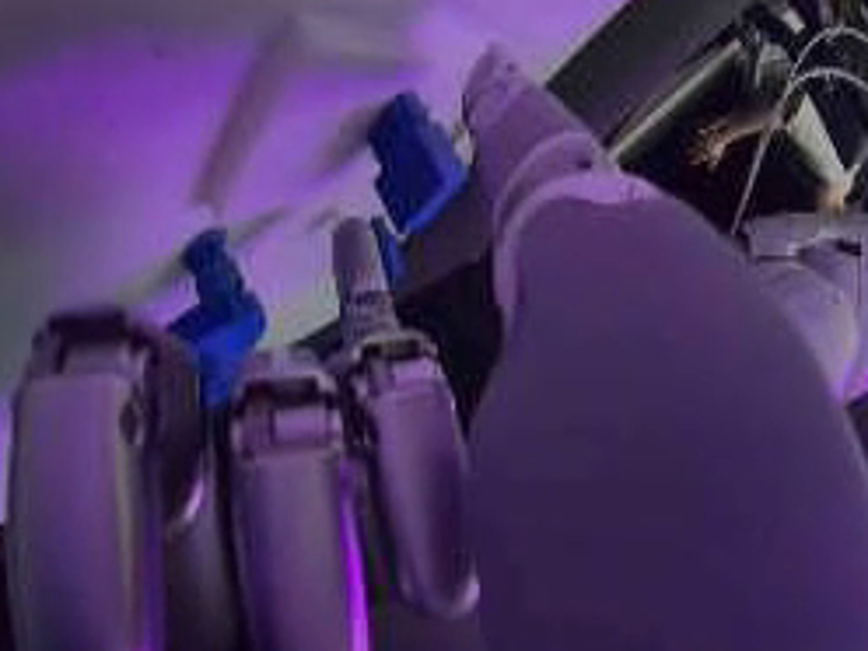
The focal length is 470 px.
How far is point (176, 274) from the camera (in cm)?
12.6
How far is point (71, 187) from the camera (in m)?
0.069
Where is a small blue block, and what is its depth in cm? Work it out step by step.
Location: (421, 166)
Opposite edges: (385, 109), (437, 213)
Span in the image = sqrt((437 - 385)^2 + (213 - 109)^2) = 116 px
Actual span: about 3.0 cm
Distance = focal length * actual span / span in the image = 470 * 3.0 / 116 = 12.2 cm
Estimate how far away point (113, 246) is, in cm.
9.2
